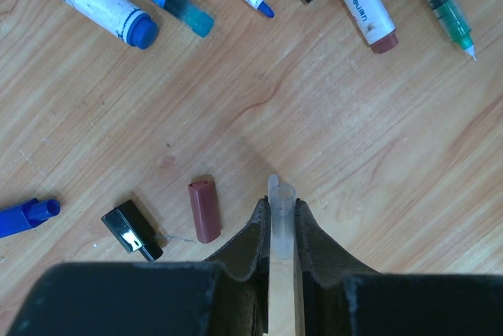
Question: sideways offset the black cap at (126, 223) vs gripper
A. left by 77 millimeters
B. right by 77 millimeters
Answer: A

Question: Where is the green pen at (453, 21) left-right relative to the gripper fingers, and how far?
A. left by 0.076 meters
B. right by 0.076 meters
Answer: B

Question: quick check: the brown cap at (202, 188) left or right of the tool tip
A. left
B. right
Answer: A

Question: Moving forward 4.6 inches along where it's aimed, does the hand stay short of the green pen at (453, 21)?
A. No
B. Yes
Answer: A

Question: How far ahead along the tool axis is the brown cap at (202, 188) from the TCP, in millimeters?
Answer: 6 millimeters

